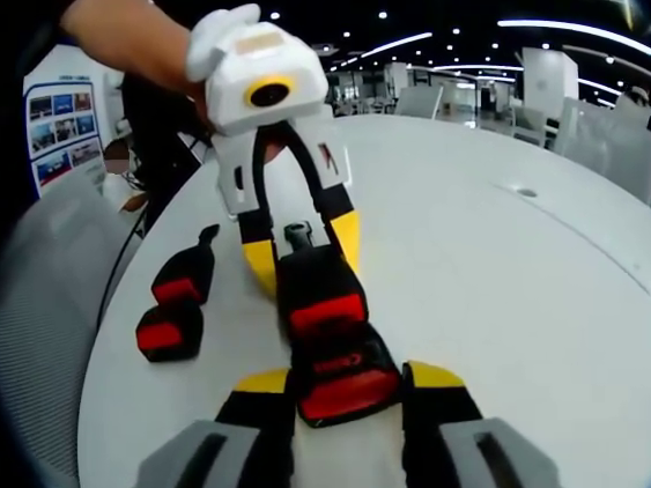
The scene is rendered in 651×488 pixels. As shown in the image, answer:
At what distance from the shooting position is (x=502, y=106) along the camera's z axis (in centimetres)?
388.0

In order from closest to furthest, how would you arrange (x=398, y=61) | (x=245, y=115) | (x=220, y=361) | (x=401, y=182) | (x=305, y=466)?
(x=305, y=466) < (x=245, y=115) < (x=220, y=361) < (x=401, y=182) < (x=398, y=61)

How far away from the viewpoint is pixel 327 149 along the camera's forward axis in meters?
0.162

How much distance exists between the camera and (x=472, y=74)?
419.3 cm

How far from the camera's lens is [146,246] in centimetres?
31.5

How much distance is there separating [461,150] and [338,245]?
0.503 metres

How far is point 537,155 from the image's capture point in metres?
0.485

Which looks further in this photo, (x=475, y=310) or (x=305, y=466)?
(x=475, y=310)

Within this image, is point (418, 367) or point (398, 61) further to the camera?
point (398, 61)

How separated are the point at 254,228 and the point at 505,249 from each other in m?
0.218

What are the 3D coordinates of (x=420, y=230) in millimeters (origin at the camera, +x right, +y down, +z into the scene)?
(94, -14, 229)

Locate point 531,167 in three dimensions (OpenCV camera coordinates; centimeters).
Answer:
(46.5, -18.8, 38.9)

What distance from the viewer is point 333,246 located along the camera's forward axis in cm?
18.1

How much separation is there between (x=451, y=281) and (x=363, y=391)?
0.114m

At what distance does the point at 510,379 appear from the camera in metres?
0.091

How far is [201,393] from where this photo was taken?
11.7 cm

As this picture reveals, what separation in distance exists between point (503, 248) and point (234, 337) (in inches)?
9.55

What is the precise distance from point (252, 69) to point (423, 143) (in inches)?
22.83

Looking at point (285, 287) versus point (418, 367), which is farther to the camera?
point (285, 287)

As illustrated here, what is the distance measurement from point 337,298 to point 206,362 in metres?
0.102

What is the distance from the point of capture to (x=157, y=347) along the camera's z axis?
12.6cm

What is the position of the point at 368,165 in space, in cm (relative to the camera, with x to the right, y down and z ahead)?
(7.8, -14.7, 43.6)

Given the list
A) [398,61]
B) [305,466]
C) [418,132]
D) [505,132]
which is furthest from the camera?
[398,61]
